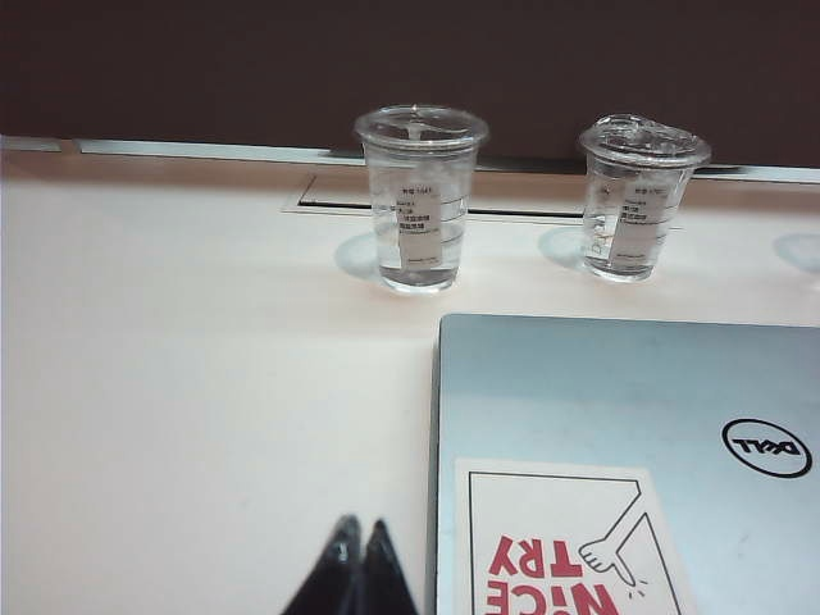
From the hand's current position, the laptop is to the right.
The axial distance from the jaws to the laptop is 0.17 meters.
